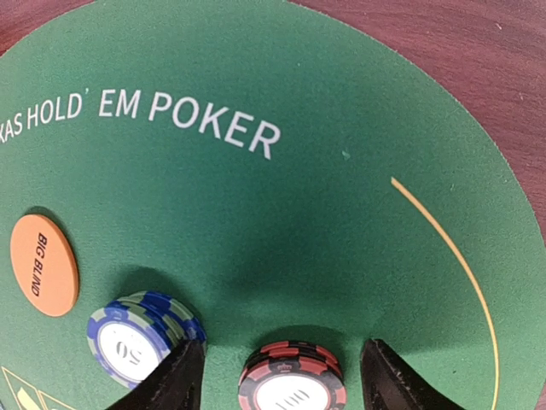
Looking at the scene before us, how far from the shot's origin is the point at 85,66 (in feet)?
0.299

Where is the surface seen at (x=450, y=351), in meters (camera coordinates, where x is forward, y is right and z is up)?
(0.093, 0.071, -0.060)

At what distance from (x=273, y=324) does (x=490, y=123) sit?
0.355 ft

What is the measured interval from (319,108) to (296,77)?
0.041 ft

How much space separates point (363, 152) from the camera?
88 mm

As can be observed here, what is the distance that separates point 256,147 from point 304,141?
1.5 cm

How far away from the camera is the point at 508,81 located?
8.2 centimetres

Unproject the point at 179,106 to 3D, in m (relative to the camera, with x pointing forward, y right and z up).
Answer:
(0.090, -0.033, 0.033)

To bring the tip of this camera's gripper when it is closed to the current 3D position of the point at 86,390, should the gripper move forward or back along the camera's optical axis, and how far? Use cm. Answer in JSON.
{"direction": "forward", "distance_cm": 1.8}

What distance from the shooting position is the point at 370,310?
93 mm

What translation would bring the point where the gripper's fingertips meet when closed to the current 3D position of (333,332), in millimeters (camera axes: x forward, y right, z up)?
(3, 18, 9)

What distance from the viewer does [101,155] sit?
9.4 centimetres

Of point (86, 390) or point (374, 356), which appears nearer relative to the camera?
point (374, 356)

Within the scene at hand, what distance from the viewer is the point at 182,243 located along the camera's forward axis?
95 millimetres

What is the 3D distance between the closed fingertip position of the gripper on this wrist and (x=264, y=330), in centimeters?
1.2

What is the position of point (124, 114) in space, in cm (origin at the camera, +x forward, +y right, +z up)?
(9.2, -5.6, 3.2)

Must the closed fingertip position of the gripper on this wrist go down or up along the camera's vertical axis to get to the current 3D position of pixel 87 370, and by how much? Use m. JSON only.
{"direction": "down", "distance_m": 0.030}

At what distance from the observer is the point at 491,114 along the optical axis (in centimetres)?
8.4

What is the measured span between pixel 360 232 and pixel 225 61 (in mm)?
72

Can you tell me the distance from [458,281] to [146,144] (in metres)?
0.122

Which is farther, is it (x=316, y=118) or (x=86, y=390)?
(x=86, y=390)

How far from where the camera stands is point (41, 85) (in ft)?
0.308

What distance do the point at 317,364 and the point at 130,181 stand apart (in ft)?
0.299

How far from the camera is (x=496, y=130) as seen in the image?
84 millimetres
